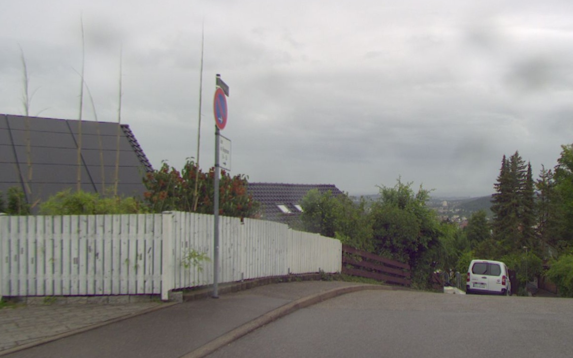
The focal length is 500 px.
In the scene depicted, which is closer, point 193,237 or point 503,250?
point 193,237

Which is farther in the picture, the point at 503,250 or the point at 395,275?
the point at 503,250

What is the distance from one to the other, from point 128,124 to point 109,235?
12.8 metres

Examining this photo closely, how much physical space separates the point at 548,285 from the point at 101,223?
200 feet

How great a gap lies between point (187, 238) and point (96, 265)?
1.15 meters

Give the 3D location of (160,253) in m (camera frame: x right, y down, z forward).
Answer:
(-1.58, 0.92, 6.58)

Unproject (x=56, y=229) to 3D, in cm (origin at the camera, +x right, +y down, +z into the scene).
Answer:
(-292, 63, 671)

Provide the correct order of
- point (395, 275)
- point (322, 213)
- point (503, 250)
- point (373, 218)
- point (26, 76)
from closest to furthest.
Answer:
point (26, 76) < point (322, 213) < point (395, 275) < point (373, 218) < point (503, 250)

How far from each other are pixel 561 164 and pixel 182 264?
264 ft

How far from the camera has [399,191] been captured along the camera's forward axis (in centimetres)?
2155

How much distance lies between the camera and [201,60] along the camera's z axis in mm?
7049

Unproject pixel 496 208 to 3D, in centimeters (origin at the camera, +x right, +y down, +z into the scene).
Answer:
(2909, 390, 6746)

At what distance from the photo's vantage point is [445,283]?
84.4 ft

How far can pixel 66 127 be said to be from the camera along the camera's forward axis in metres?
17.1

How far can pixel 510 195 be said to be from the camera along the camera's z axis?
2593 inches

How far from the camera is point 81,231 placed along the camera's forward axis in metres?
6.66

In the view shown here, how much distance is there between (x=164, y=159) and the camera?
1032 cm

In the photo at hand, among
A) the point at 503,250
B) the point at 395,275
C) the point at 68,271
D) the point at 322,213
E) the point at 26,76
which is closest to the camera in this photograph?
the point at 68,271

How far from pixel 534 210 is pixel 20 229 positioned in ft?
219

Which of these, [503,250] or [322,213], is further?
[503,250]

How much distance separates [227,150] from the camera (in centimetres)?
799

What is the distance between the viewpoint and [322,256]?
12292 mm

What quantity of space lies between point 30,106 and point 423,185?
17.9 metres
